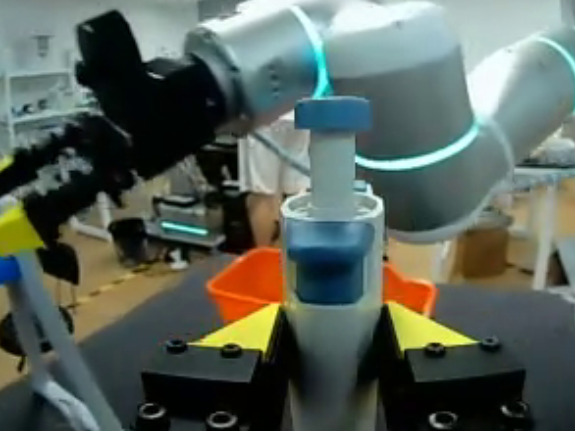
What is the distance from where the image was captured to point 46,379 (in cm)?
44.7

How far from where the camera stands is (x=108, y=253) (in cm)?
282.8

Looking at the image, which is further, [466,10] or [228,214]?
[466,10]

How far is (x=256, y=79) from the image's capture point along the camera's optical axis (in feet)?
0.931

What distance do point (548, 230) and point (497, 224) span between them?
0.464 meters

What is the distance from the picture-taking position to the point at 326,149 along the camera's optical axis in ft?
0.294

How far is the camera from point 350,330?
0.326 ft

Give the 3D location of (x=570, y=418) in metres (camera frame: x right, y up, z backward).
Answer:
(0.300, -0.244, -0.346)

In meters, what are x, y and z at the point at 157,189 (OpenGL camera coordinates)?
(-1.454, 0.263, -4.524)

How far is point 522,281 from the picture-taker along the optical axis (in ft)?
6.608

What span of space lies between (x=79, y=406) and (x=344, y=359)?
460 mm

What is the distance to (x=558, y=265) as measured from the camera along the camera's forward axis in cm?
212.0

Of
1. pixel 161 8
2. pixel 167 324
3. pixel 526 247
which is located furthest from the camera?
pixel 161 8

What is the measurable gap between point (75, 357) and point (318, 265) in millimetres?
375

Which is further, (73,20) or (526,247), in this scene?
(73,20)

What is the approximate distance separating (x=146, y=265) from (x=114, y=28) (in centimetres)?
260.6

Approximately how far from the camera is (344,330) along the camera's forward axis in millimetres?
99

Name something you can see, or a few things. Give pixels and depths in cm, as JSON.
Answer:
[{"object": "pipette", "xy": [330, 251], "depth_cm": 9.1}]
